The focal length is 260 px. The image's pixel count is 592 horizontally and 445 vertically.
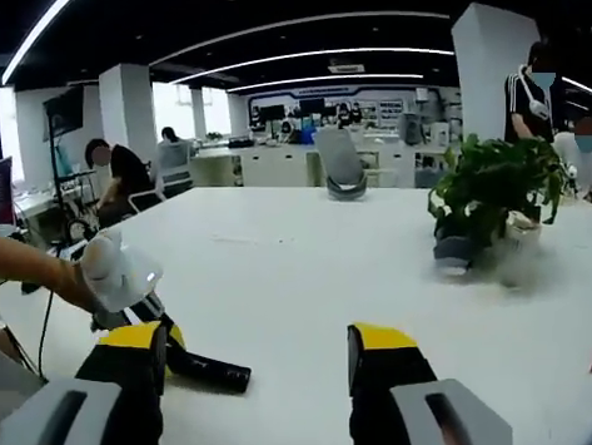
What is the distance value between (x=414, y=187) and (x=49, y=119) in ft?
9.834

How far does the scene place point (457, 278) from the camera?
472 mm

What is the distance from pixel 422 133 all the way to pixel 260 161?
169.4 cm

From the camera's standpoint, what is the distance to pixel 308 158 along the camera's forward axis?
2.434m

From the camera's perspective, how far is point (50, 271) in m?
0.190

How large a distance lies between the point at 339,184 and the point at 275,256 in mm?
516

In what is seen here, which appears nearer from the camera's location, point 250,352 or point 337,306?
point 250,352

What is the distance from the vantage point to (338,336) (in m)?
0.376

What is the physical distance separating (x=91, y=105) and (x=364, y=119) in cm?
423.3

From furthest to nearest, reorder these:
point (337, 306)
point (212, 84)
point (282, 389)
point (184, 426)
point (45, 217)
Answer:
point (212, 84) → point (45, 217) → point (337, 306) → point (282, 389) → point (184, 426)

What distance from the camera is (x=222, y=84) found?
3.987 metres

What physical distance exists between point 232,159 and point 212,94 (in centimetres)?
201.6

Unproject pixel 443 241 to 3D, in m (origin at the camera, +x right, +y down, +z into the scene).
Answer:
(0.319, 0.044, 0.505)

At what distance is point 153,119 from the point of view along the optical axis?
2.957m

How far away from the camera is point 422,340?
346mm

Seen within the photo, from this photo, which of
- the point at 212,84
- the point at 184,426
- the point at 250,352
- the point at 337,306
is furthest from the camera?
the point at 212,84

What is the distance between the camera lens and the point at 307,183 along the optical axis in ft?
8.202

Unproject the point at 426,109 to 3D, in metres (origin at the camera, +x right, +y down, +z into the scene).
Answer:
(2.198, -1.775, 3.682)

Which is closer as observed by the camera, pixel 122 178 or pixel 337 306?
pixel 337 306

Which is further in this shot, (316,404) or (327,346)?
(327,346)

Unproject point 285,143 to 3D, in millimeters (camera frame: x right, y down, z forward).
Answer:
(-98, -864, 2817)

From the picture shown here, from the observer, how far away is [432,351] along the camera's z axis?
1.053ft

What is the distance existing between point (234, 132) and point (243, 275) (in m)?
4.022
